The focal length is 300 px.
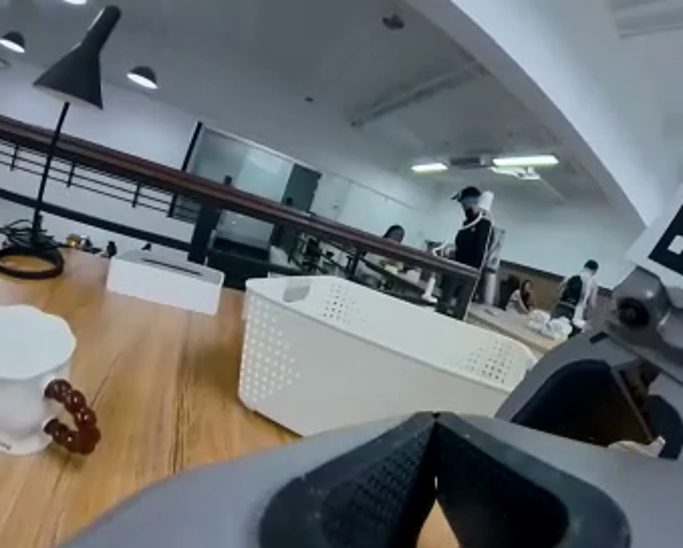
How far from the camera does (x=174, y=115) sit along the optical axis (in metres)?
4.964

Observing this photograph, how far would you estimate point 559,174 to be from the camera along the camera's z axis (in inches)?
148.20

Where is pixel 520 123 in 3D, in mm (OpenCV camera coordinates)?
(2350, -2108, 3368)

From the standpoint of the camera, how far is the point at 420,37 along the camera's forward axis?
2.716 m

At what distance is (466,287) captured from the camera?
60.23 inches

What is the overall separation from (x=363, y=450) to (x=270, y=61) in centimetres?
545.0

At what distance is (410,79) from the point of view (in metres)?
3.596

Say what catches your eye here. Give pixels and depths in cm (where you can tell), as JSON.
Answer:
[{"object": "brown handle", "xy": [85, 440]}, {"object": "basket", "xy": [359, 355], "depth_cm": 28.4}]

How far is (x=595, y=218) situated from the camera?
140.19 inches

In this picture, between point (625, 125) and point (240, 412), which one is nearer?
point (240, 412)

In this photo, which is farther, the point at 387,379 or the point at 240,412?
the point at 240,412

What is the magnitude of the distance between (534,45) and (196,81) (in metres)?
5.077

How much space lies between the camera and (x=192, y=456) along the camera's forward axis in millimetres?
258

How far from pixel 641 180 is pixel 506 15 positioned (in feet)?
7.619

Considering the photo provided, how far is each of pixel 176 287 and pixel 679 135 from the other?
458.7 centimetres

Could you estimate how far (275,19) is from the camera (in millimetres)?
3186

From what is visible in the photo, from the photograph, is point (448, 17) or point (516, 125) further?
point (516, 125)

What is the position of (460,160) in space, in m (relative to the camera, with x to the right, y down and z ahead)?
(2.037, -2.061, 4.880)
